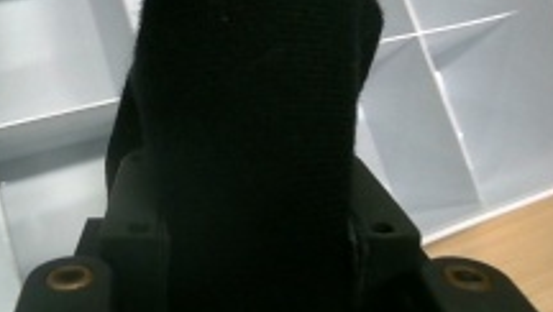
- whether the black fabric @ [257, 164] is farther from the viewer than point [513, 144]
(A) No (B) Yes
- A
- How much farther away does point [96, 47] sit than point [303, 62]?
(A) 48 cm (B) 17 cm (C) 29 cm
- B
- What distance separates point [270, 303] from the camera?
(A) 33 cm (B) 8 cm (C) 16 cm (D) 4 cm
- B
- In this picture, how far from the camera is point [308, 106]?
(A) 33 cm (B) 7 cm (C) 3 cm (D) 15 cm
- B
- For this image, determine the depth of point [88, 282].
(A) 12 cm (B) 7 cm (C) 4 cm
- B
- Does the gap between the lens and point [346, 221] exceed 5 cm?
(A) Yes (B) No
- A
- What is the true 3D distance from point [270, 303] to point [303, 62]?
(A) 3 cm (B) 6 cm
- A
